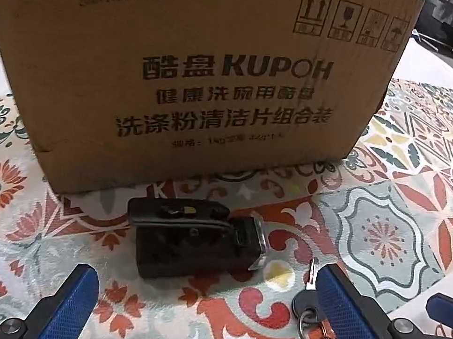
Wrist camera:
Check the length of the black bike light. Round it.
7 centimeters
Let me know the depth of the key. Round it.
14 centimeters
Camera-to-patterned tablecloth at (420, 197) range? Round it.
21 centimeters
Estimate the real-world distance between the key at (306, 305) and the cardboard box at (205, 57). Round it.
14 centimeters
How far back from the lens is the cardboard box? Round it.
12 centimeters
